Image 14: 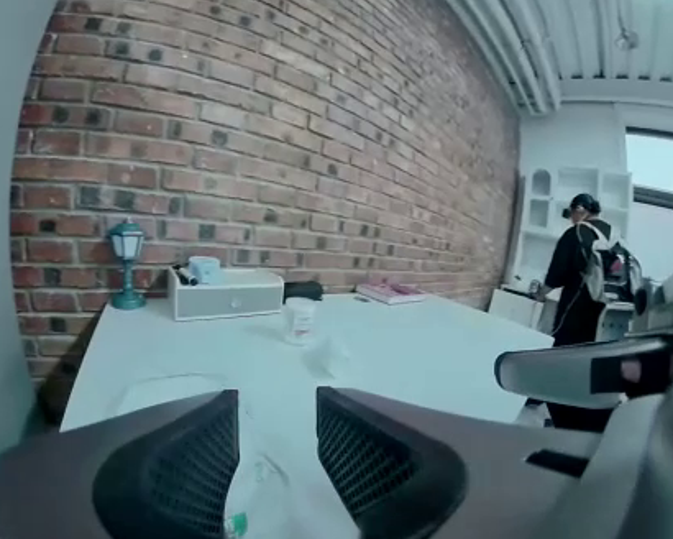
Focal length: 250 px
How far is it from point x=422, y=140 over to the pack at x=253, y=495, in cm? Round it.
Roughly 126 cm.
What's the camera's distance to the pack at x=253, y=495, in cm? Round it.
I'd say 15 cm.
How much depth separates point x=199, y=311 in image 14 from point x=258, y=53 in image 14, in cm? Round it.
Around 9 cm, I think.
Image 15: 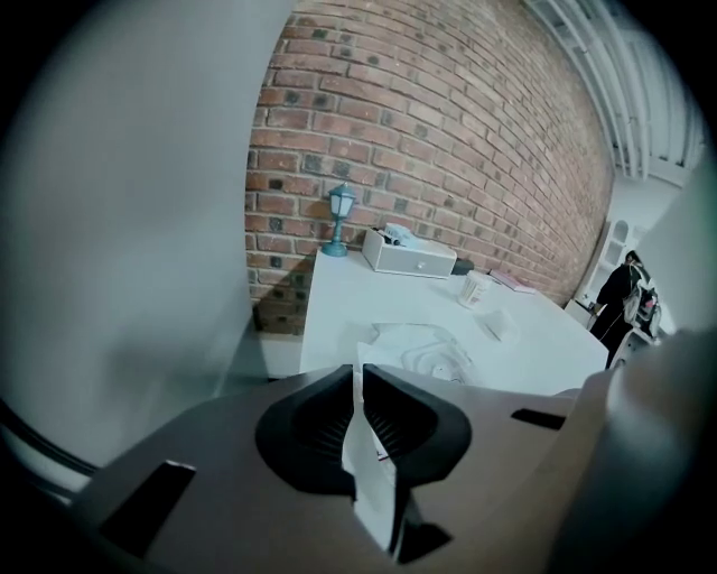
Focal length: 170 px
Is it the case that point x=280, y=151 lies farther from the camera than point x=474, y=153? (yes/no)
no
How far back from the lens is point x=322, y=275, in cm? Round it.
Estimated at 34 cm.
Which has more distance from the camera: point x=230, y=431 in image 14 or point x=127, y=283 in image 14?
Point x=127, y=283 in image 14 is deeper.
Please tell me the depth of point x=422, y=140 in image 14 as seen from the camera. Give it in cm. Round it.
That's 105 cm.
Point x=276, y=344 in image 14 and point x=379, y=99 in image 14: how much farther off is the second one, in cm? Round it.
Point x=379, y=99 in image 14 is farther by 42 cm.
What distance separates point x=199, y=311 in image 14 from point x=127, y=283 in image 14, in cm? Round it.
The distance is about 17 cm.
